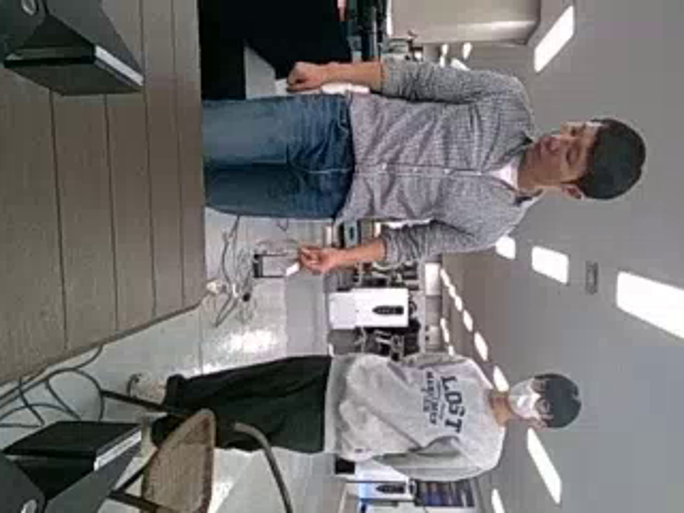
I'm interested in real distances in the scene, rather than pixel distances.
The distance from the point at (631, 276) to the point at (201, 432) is 2.89 metres.
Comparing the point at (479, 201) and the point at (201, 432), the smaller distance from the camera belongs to the point at (479, 201).
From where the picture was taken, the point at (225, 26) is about 2.19 metres away.
